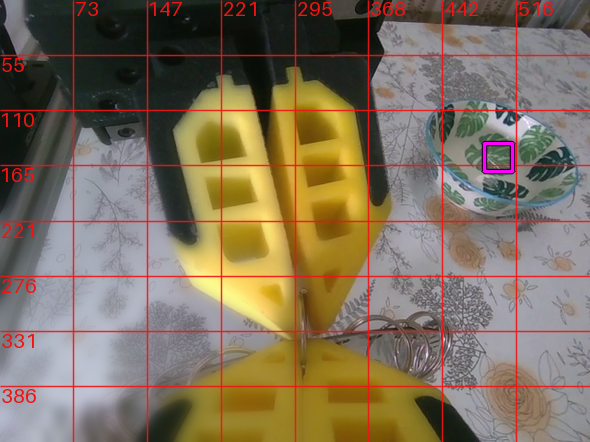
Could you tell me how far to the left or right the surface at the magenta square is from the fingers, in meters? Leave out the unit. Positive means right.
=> +0.189
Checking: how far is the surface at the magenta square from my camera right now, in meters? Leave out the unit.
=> 0.335
